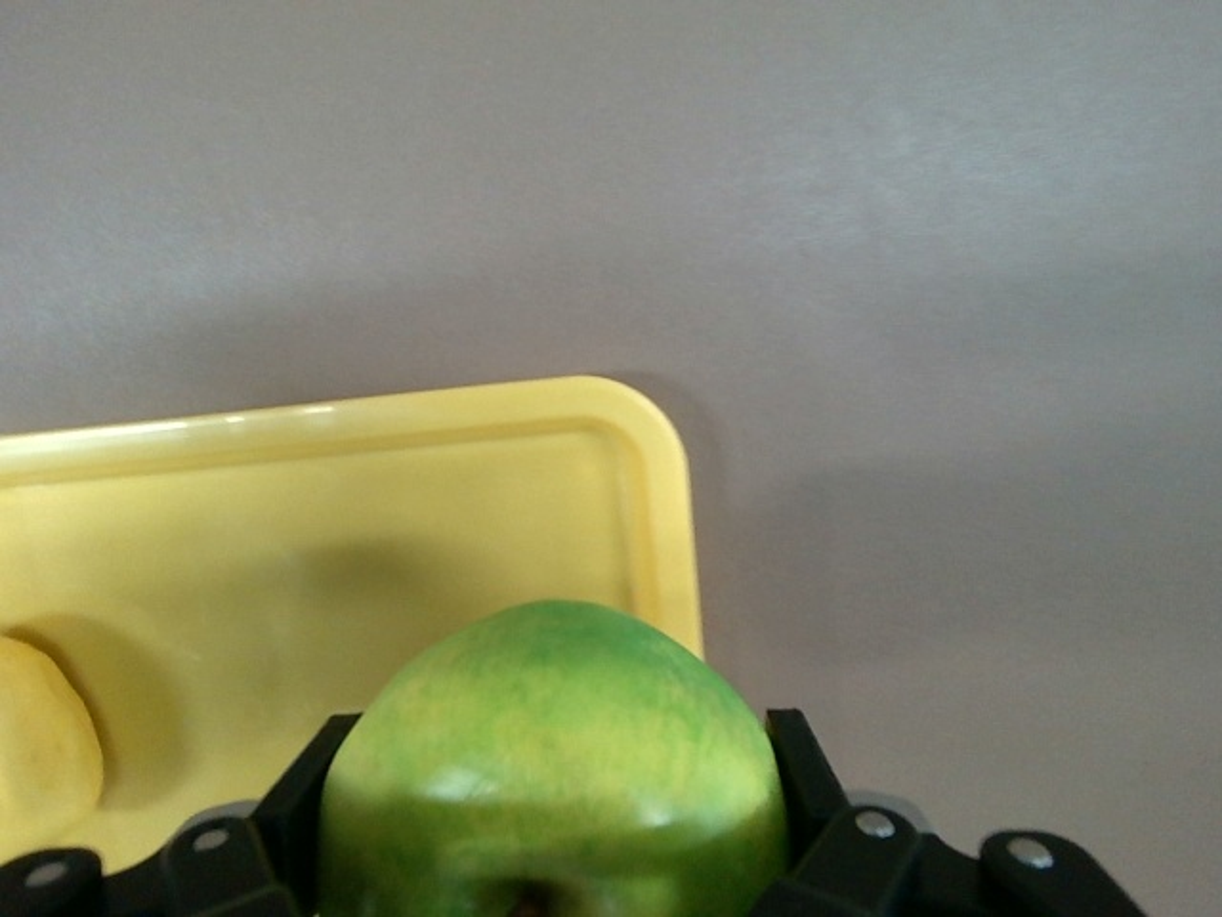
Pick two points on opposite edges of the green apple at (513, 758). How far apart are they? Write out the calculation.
Physical span ≈ 7.3 cm
Edges: (337, 758), (772, 758)
Span in the image = 772 - 337 = 435 px
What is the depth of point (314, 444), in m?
0.27
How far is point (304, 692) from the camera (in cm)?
31.1
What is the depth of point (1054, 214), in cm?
26.8
